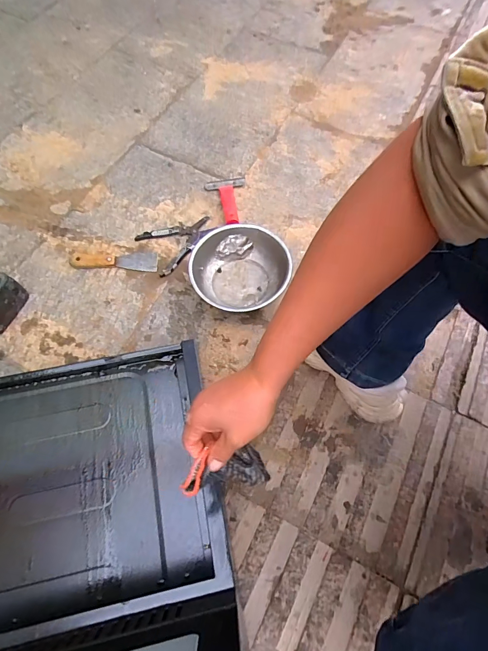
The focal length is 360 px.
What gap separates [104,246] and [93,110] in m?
0.501

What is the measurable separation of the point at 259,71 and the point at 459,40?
623mm

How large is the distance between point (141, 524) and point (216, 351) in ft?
1.036

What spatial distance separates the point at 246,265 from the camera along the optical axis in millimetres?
776

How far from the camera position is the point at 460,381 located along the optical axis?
672 mm

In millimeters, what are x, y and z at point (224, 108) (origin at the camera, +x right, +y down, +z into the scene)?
(-54, -613, 1010)

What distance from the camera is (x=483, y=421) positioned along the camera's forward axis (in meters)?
0.639

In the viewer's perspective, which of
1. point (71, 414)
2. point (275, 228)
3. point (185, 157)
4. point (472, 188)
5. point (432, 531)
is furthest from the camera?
point (185, 157)

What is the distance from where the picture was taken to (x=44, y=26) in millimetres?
1261

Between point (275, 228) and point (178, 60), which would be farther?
point (178, 60)

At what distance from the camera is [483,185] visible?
201mm

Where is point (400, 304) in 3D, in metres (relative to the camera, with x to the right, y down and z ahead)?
(0.183, -0.025, 0.417)

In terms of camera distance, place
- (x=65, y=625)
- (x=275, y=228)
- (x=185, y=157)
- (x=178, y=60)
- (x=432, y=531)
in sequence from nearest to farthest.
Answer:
1. (x=65, y=625)
2. (x=432, y=531)
3. (x=275, y=228)
4. (x=185, y=157)
5. (x=178, y=60)

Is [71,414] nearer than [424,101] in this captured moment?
Yes

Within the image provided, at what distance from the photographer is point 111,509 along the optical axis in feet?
1.884

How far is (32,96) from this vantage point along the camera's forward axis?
1060mm

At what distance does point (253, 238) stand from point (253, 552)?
1.886ft

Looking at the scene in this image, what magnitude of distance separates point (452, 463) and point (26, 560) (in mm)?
699

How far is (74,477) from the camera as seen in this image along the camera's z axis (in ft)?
1.946

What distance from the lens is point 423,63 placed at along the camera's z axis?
3.554 ft

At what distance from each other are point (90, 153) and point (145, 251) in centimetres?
37.5

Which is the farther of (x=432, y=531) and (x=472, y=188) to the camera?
(x=432, y=531)

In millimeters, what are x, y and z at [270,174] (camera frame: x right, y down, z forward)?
(65, -381, 897)
